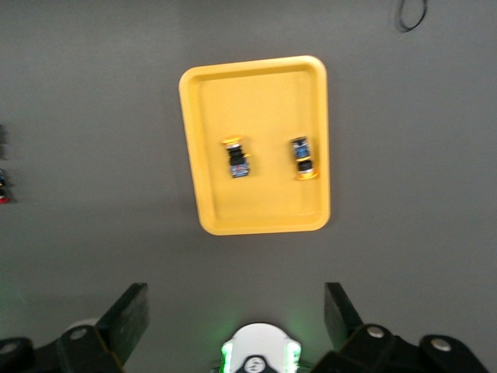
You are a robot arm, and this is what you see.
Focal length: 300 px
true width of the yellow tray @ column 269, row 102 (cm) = 26.8
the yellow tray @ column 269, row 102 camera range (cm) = 57.7
